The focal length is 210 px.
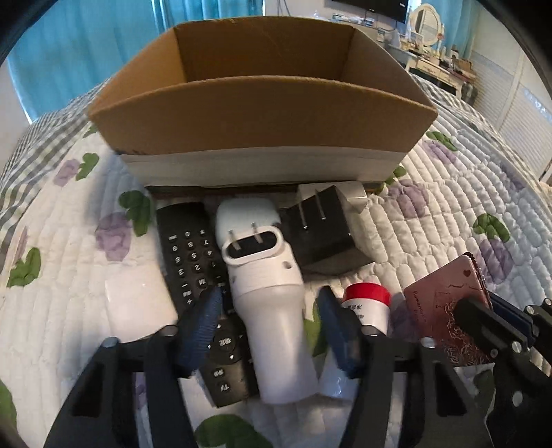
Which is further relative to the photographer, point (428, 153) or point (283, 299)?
point (428, 153)

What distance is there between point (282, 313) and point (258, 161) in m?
0.090

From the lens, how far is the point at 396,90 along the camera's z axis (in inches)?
4.77

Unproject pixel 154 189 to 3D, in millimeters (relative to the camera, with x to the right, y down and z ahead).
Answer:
(-92, -38, 152)

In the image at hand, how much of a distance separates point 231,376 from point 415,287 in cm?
12.9

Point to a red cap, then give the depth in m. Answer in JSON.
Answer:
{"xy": [368, 291], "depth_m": 0.119}

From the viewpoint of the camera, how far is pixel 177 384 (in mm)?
52

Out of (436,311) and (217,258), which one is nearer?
(436,311)

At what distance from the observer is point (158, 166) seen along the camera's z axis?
121mm

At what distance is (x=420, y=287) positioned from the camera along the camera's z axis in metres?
0.111

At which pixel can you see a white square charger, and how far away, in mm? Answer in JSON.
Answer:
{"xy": [138, 300], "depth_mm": 112}

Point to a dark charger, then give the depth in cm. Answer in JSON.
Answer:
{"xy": [320, 231], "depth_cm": 11.6}

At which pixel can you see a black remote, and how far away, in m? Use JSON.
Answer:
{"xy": [193, 262], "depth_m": 0.134}

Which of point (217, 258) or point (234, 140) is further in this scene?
point (217, 258)

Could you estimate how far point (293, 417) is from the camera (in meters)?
0.096

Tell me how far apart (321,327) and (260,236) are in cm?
7.3

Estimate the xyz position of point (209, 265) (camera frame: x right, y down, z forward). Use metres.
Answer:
(-0.038, 0.019, 0.137)

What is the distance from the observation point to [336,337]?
80mm

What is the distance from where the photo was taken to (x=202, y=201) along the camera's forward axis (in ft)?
0.558

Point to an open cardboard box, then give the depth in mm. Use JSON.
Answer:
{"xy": [262, 114], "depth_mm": 92}

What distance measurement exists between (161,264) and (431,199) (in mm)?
245

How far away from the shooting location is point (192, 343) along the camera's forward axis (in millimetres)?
70
